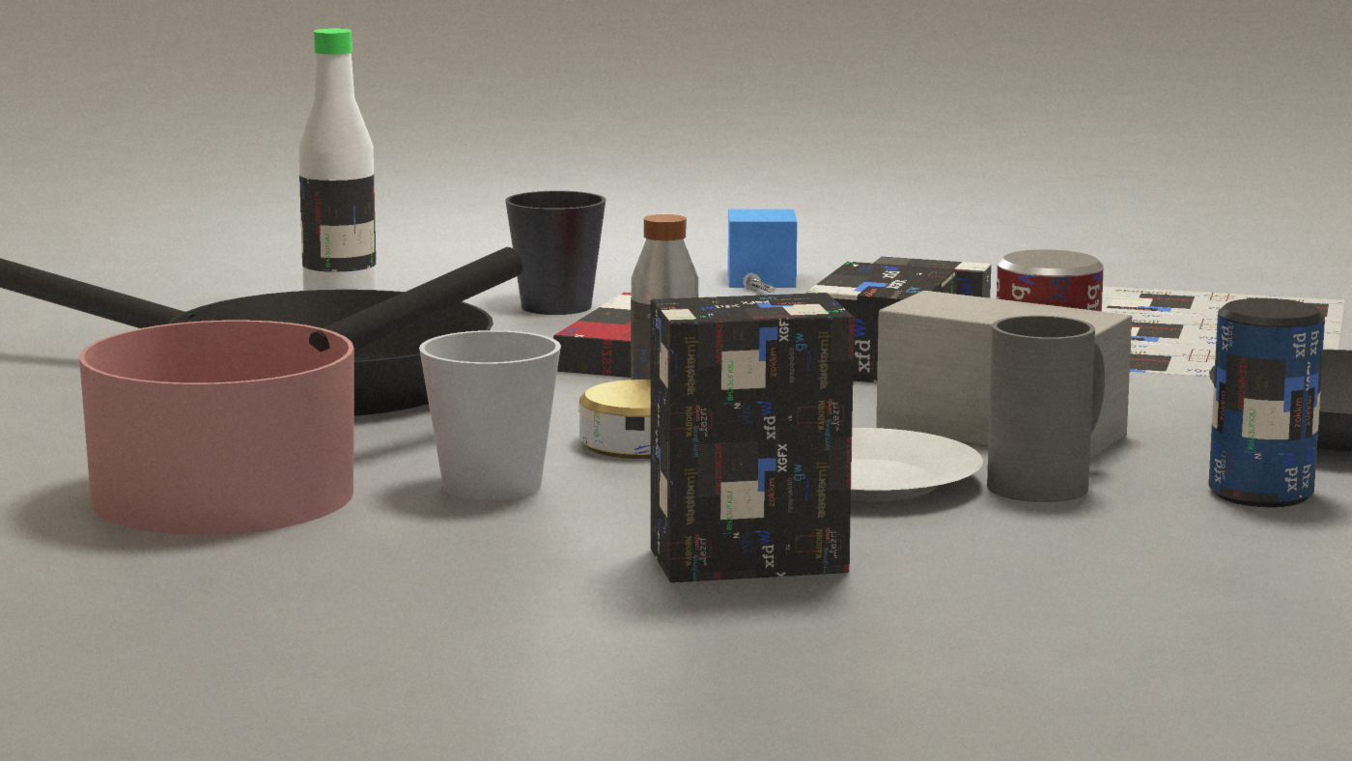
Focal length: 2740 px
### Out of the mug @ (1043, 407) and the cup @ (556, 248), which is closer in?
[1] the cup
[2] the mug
[2] the mug

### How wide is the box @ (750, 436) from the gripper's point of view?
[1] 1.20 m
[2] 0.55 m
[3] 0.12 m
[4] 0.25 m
[3] 0.12 m

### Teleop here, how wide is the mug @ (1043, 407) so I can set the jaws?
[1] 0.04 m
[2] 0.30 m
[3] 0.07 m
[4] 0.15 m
[3] 0.07 m

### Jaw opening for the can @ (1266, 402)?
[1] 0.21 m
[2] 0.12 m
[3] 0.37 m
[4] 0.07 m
[4] 0.07 m

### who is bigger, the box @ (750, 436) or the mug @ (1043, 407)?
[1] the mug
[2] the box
[2] the box

